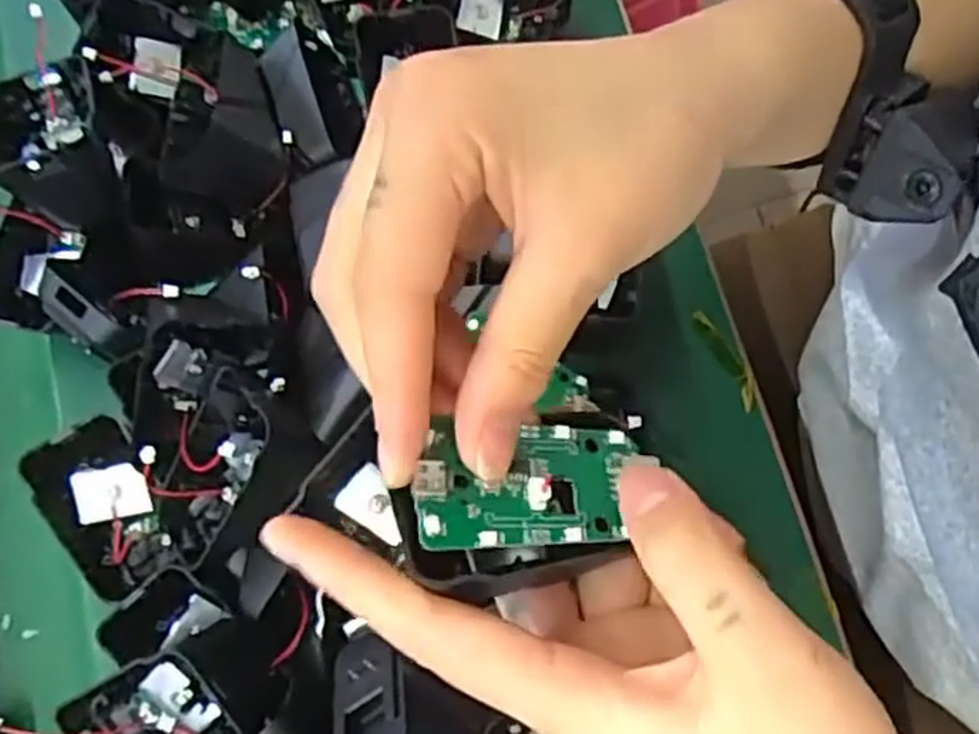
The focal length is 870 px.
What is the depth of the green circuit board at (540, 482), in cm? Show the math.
Endpoints: (406, 491), (619, 485)
Physical size ≈ 5.2 cm
Apparent size = √((619 - 406)² + (491 - 485)²) = 213 px
Depth = focal length · physical size / apparent size = 870 · 5.2 / 213 = 21.2 cm
